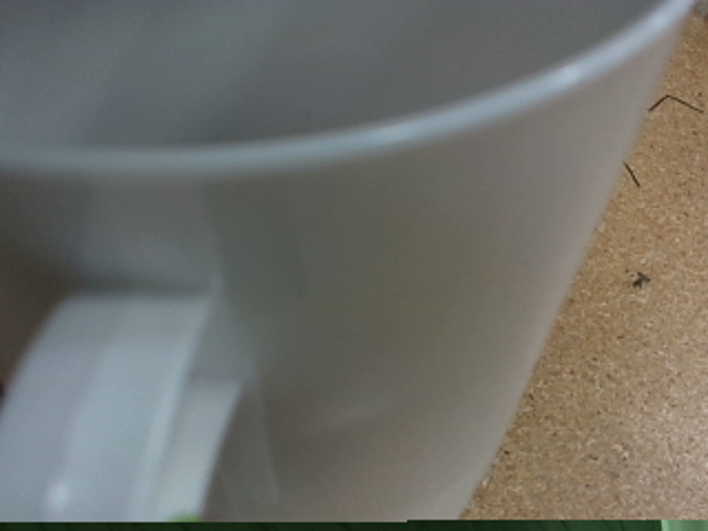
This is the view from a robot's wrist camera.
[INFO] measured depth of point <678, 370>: 22.9 centimeters
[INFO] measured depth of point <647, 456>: 20.8 centimeters
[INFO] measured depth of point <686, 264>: 26.0 centimeters
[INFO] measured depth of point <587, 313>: 24.3 centimeters
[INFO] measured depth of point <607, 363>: 22.9 centimeters
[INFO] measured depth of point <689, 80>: 33.8 centimeters
